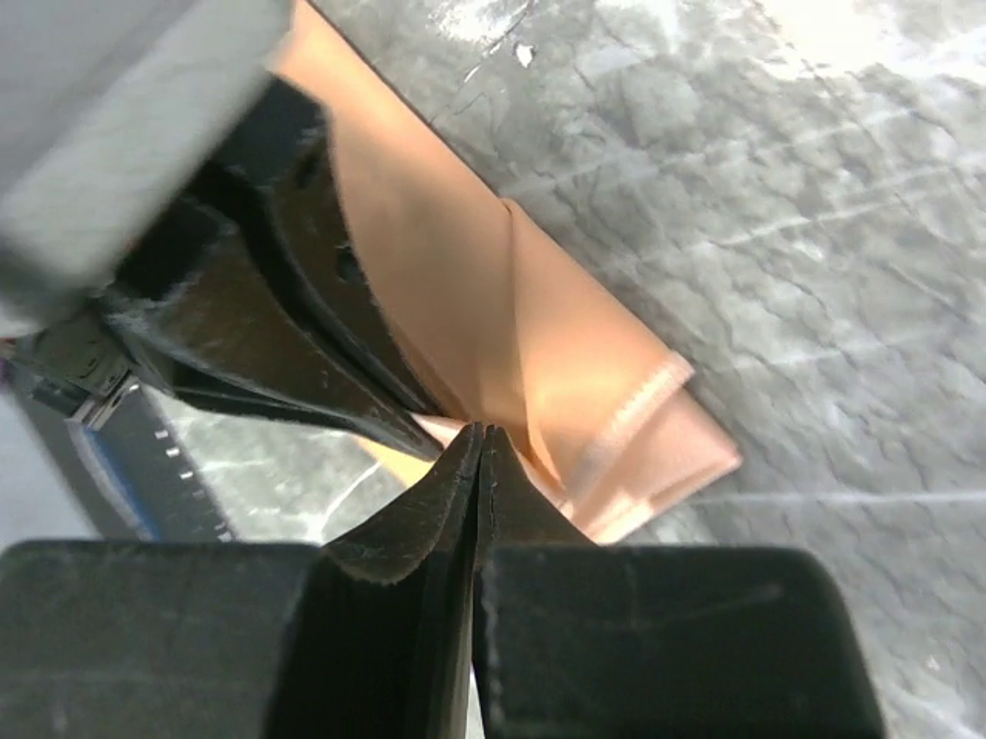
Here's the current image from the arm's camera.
The along-axis distance from the fingertips to the shiny peach-orange satin napkin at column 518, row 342 works out to 0.032 metres.
Compared with the fingertips, the shiny peach-orange satin napkin sits off to the side by 0.009 metres to the right.
